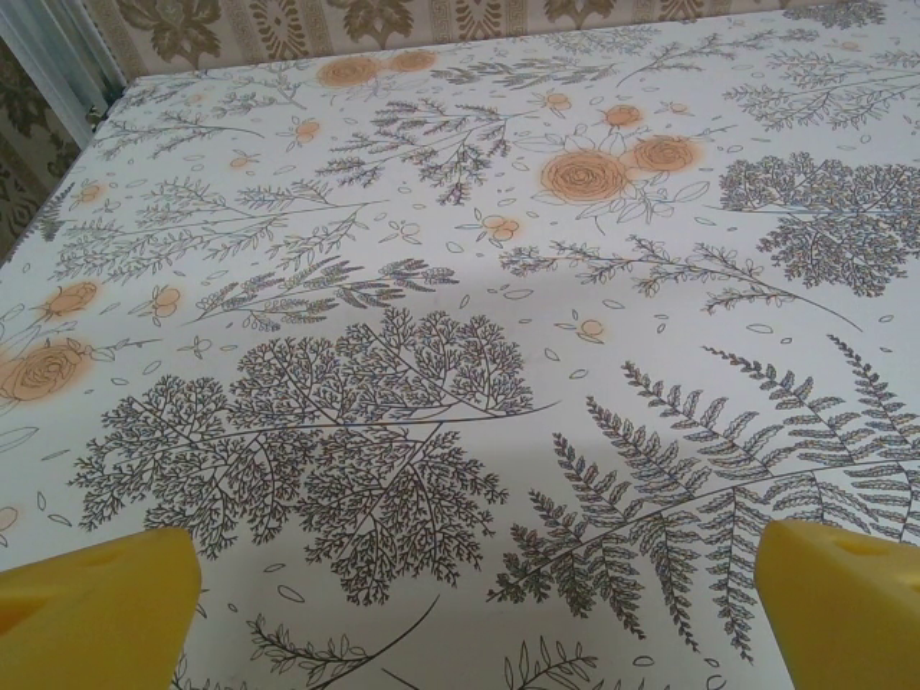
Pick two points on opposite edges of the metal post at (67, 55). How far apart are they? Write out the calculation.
Physical size: about 5.4 cm
Endpoints: (33, 80), (98, 35)
Size in pixels = sqrt((98 - 33)^2 + (80 - 35)^2) = 79 px
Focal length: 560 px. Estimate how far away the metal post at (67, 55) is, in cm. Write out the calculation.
Depth = focal length * physical size / size in pixels = 560 * 5.4 / 79 = 38.3 cm
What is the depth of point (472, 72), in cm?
33.6
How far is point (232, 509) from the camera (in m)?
0.174
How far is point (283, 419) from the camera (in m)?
0.194
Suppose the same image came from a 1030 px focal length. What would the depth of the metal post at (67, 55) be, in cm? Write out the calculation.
Depth = focal length * physical size / size in pixels = 1030 * 5.4 / 79 = 70.4 cm
